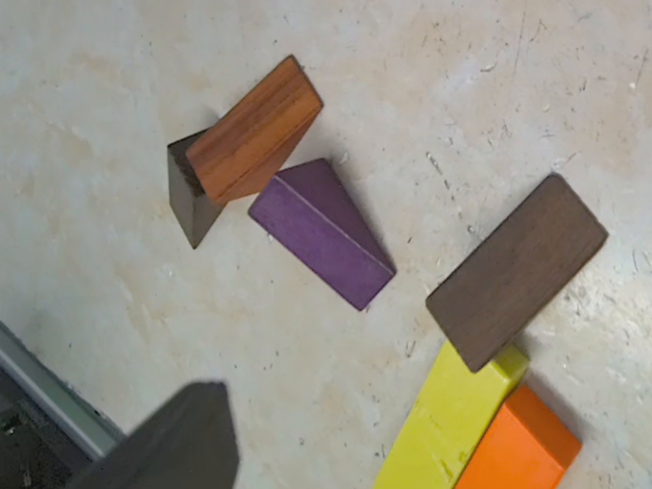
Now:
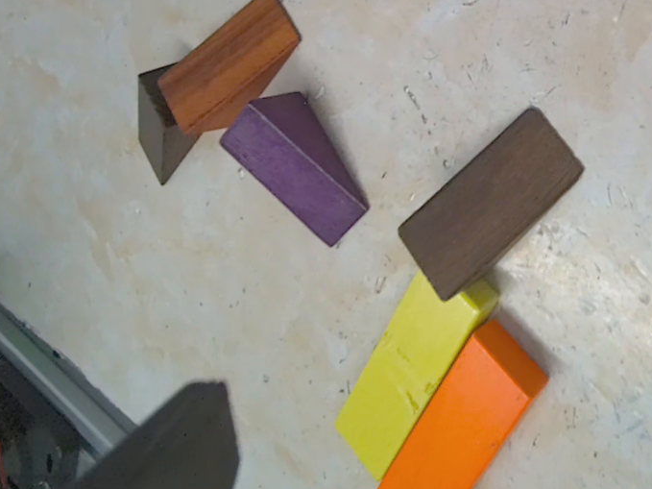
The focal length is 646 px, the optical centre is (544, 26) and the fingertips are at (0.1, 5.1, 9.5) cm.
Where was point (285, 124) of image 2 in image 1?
[311, 194]
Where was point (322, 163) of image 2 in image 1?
[348, 230]
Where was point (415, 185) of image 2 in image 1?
[440, 251]
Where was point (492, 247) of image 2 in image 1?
[519, 316]
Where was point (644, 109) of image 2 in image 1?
out of view
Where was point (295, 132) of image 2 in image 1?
[321, 201]
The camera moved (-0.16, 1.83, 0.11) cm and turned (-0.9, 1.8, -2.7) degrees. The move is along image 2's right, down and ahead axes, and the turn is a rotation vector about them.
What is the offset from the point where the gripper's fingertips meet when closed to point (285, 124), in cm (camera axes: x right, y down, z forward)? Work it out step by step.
Match in image 1: (311, 194)
Lens distortion: small, but non-square pixels can throw off triangulation
Depth ~ 26.7 cm
Right of the camera ~ -10.7 cm
Down from the camera ~ 3.7 cm
Offset = (right, down, depth) - fingertips = (-10.7, 3.7, 26.7) - (0.1, 5.1, 9.5) = (-10.8, -1.4, 17.2) cm
Would the fingertips close on that exact spot? no
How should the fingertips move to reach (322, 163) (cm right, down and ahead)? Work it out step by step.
Match in image 1: (348, 230)
Lens distortion: small, but non-square pixels can throw off triangulation
Depth ~ 26.8 cm
Right of the camera ~ -9.2 cm
Down from the camera ~ 5.3 cm
Offset = (right, down, depth) - fingertips = (-9.2, 5.3, 26.8) - (0.1, 5.1, 9.5) = (-9.3, 0.2, 17.3) cm
Would the fingertips close on that exact spot? no
